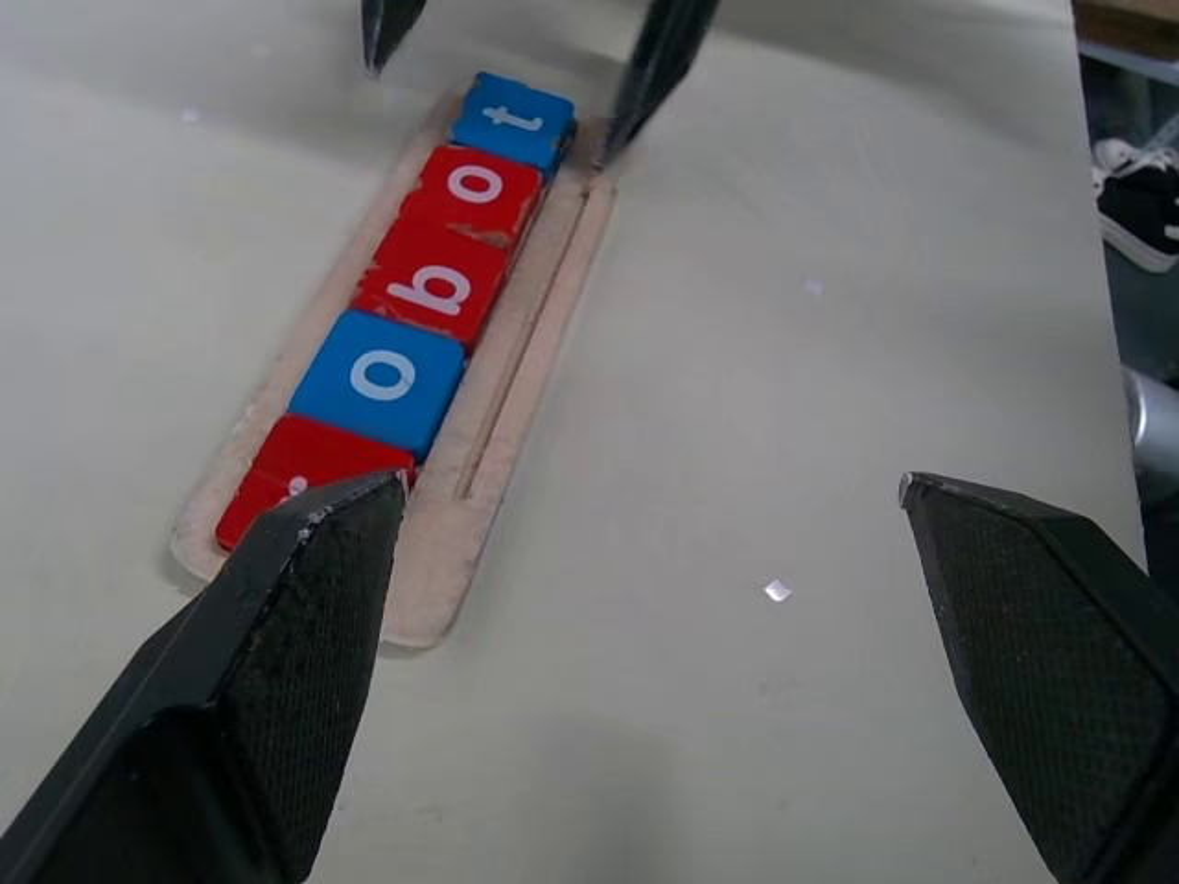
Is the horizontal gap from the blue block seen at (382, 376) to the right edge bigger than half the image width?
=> yes
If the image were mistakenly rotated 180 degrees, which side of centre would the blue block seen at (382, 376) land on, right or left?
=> right
